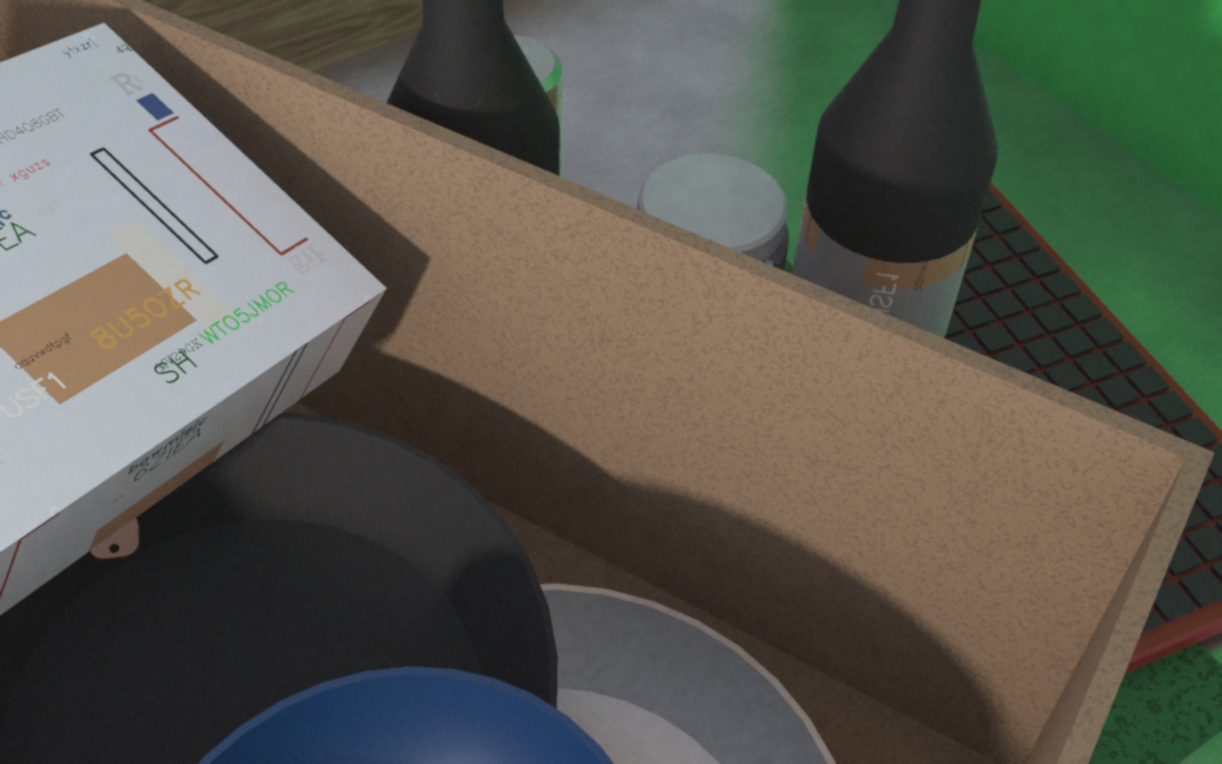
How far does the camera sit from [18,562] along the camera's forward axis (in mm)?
458

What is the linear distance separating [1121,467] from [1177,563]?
0.764 ft

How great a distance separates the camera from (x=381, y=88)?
0.926 metres

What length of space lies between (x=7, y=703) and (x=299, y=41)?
61.1cm

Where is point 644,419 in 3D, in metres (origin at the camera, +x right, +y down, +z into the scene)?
(0.014, 0.015, 0.597)

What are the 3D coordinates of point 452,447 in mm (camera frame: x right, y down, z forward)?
(-75, 31, 692)

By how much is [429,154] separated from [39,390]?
0.556 ft

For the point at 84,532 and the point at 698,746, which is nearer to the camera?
the point at 84,532

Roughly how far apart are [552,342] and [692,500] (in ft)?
0.300

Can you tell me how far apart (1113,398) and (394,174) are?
394mm

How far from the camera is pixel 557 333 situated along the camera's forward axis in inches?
23.23

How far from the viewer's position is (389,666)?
1.905 ft

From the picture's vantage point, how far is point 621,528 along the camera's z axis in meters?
0.661

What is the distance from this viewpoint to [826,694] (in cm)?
64.3

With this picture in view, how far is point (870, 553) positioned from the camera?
0.576m

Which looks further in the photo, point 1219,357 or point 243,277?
point 1219,357

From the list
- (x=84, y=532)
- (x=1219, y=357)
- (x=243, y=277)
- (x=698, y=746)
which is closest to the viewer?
(x=84, y=532)

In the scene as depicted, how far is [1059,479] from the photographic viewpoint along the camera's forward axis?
1.622 feet

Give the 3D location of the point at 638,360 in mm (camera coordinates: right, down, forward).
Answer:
(11, -8, 573)

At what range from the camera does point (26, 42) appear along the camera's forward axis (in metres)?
0.657

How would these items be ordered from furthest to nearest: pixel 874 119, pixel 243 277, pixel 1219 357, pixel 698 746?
1. pixel 1219 357
2. pixel 698 746
3. pixel 874 119
4. pixel 243 277

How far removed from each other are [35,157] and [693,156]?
0.295m
